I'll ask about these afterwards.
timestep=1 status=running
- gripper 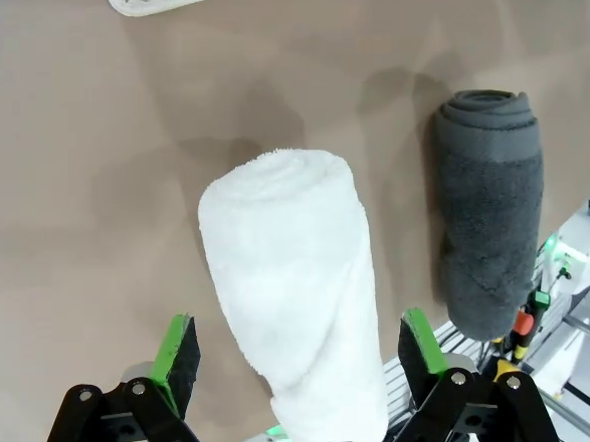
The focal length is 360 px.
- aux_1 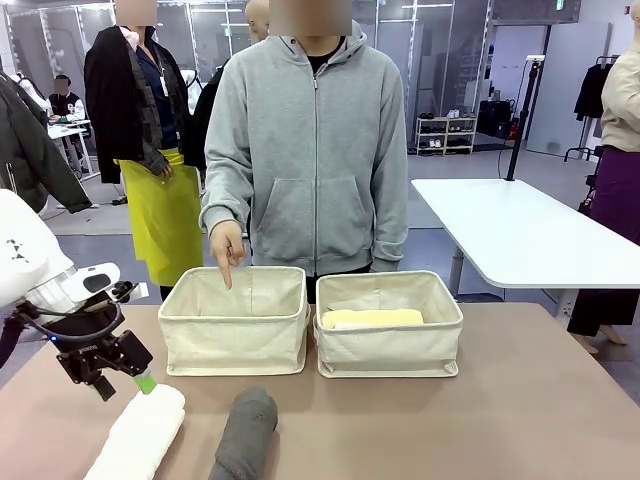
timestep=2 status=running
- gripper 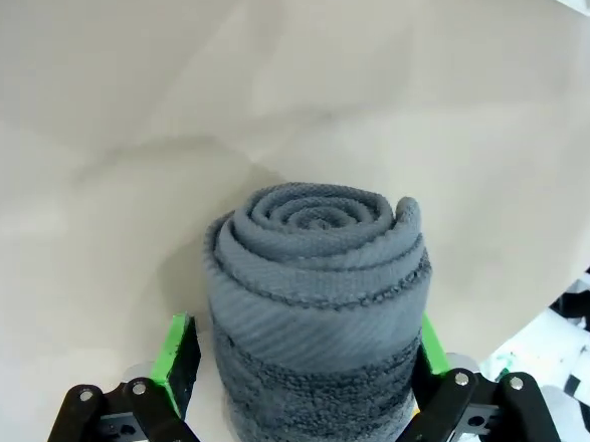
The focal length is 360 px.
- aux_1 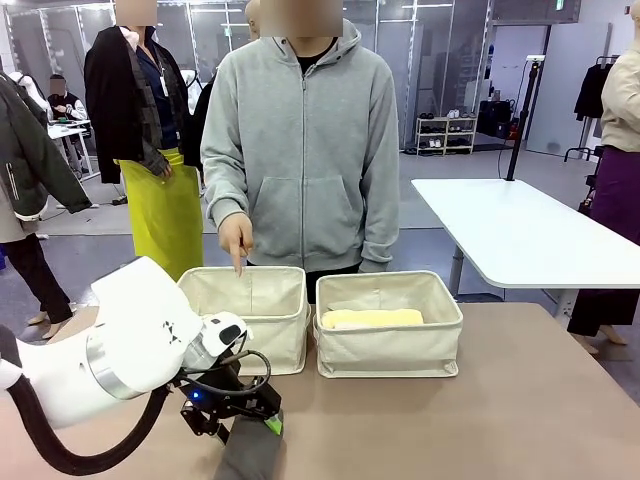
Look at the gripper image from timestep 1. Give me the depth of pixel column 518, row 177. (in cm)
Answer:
20.7 cm
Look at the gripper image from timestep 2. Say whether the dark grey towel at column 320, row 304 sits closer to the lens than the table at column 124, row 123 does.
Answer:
yes
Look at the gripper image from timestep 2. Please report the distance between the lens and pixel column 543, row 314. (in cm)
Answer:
52.8 cm
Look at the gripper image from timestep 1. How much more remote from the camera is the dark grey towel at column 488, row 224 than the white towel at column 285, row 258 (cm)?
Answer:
6.1 cm
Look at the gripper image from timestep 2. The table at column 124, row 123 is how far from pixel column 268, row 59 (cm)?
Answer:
6.1 cm
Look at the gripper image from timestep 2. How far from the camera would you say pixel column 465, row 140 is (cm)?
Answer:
19.3 cm
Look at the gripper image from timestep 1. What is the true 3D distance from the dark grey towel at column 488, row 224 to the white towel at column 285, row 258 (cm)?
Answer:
15.1 cm
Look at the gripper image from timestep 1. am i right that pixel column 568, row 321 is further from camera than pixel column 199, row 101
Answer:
yes
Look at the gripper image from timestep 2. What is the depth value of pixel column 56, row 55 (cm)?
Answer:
10.0 cm
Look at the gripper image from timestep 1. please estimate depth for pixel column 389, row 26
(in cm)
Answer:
21.9 cm
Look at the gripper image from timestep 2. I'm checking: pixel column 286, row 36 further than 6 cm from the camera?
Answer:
yes
